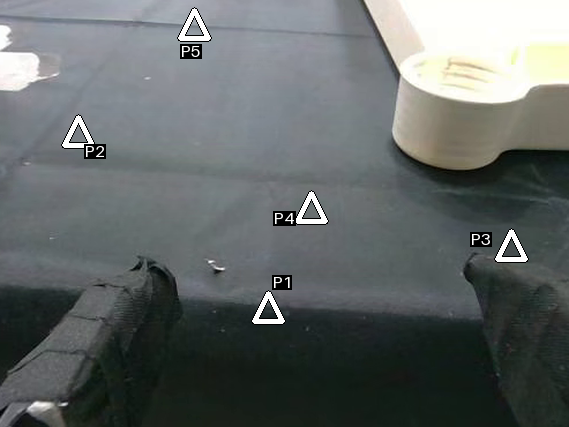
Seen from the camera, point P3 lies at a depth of 7.2 inches.
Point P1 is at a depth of 6.3 inches.
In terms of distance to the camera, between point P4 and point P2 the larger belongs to point P2.
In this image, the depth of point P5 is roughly 15.2 inches.
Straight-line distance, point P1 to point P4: 2.2 inches.
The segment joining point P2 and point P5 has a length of 7.1 inches.
